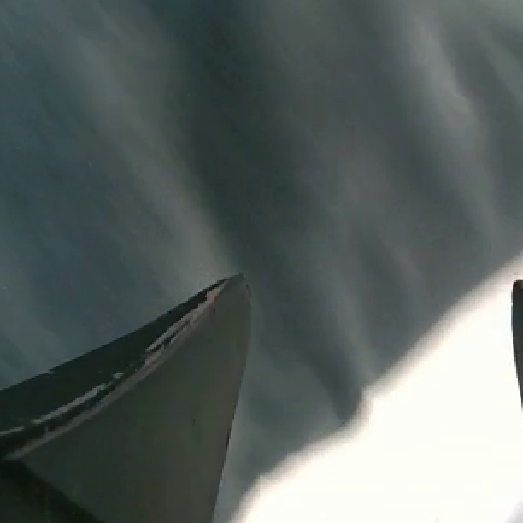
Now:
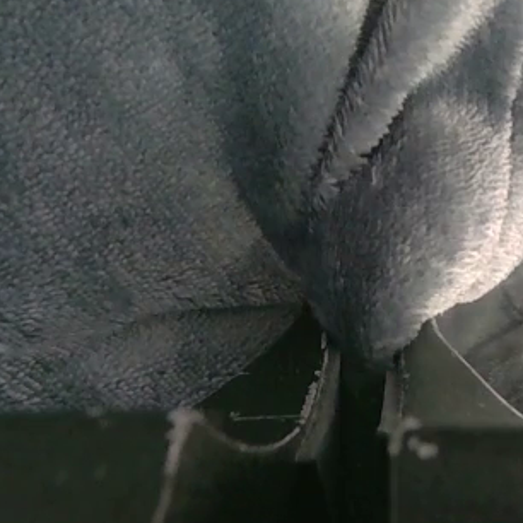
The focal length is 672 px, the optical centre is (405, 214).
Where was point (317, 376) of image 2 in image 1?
on the gripper
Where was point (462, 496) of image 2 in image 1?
on the gripper
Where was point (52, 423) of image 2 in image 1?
on the gripper
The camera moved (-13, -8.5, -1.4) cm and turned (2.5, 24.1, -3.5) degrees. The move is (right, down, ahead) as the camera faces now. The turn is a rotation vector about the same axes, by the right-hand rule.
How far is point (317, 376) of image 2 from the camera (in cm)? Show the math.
In image 1: it moves with the camera, so can't triangulate
Estimated depth ≈ 8.8 cm
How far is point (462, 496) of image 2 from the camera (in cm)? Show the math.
In image 1: it moves with the camera, so can't triangulate
Estimated depth ≈ 3.0 cm
